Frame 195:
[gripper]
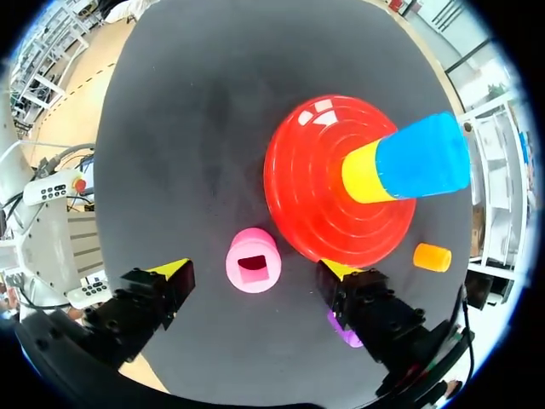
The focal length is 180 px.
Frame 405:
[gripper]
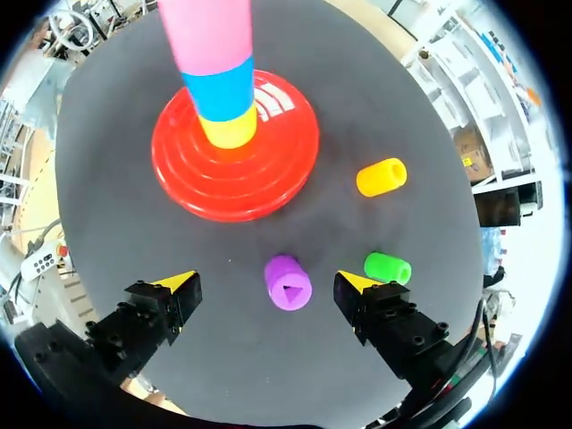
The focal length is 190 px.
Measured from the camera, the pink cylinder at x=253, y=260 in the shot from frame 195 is 4 inches away.
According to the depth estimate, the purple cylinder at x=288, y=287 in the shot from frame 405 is 5 inches from the camera.
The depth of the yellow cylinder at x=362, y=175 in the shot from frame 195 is 5 inches.
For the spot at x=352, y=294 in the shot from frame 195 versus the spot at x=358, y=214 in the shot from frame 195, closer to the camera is the spot at x=352, y=294 in the shot from frame 195.
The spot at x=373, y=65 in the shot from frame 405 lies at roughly 8 inches from the camera.
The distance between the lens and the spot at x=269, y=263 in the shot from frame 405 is 7 inches.
